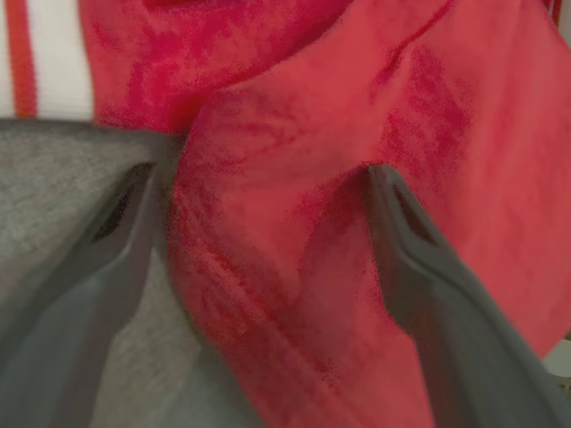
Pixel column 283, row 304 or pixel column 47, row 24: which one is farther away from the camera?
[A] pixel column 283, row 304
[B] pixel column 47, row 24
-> A
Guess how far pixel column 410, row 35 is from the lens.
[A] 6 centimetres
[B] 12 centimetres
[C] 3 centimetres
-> B
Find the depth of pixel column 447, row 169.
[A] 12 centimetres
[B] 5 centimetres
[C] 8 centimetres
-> A
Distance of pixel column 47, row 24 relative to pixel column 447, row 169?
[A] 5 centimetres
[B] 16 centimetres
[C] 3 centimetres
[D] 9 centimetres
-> D
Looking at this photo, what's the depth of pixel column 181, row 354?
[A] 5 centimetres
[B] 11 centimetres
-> B
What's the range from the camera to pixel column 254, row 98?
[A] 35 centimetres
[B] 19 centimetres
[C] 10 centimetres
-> C
